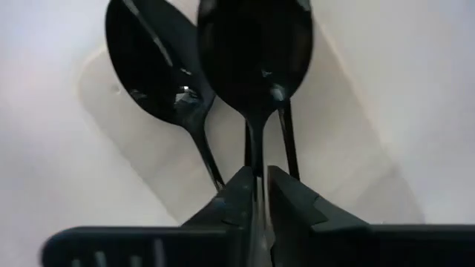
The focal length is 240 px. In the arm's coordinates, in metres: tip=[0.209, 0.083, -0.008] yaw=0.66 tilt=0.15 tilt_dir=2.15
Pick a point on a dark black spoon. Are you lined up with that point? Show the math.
Dark black spoon: pixel (255, 67)
Spot straight below the gripper: (260, 172)
Offset right in the picture ≈ -0.004 m
Offset up in the picture ≈ 0.046 m
Picture right, in the arm's axes = (cos(yaw), sin(yaw)) = (cos(0.66), sin(0.66)) = (0.790, 0.613)
Picture up, in the arm's axes = (-sin(yaw), cos(yaw)) = (-0.613, 0.790)
Move = offset right * picture right + offset up * picture up = -0.004 * (0.790, 0.613) + 0.046 * (-0.613, 0.790) = (-0.031, 0.034) m
New position = tip + move = (0.209, 0.083) + (-0.031, 0.034) = (0.178, 0.117) m
Length of the move = sqrt((-0.031)^2 + 0.034^2) = 0.046 m
Lined up (within 0.02 m)? 0.046 >= 0.02, so no
